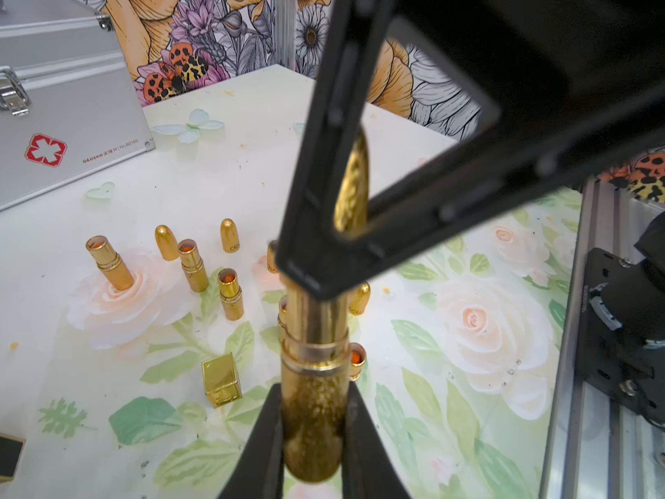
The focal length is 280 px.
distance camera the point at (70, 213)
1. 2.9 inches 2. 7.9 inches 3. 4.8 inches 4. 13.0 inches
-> 4
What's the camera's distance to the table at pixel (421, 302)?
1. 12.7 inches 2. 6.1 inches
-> 1
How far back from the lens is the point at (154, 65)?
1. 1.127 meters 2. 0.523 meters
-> 2
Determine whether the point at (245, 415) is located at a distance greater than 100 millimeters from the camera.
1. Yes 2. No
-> 1
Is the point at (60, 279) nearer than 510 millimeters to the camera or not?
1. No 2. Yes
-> 2
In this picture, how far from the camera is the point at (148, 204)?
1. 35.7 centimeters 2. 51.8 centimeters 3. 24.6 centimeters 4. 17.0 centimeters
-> 1
